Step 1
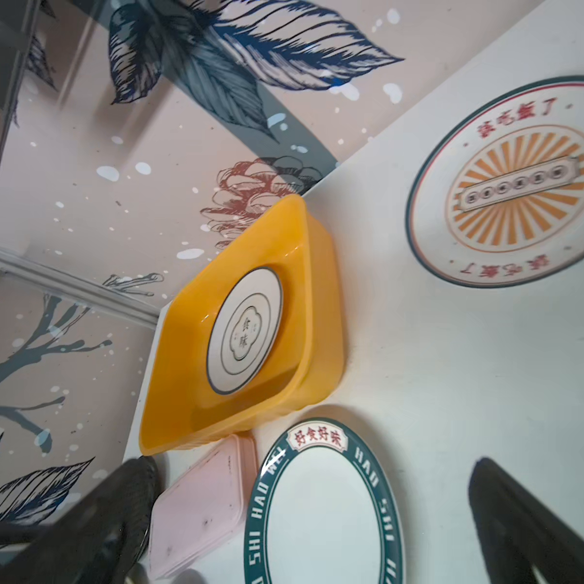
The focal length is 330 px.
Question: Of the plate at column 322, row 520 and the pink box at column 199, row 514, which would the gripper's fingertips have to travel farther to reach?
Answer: The pink box.

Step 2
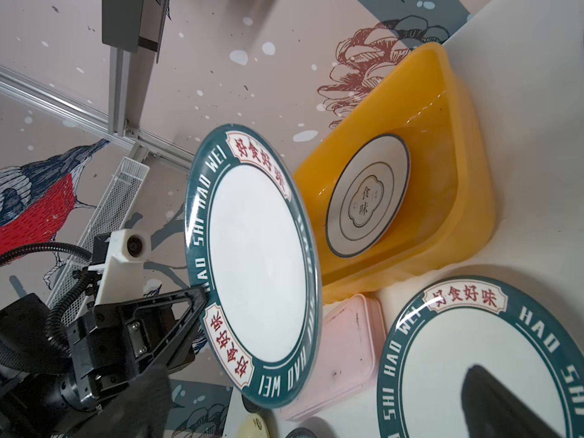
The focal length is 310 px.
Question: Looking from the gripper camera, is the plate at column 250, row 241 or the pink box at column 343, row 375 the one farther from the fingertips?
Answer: The pink box.

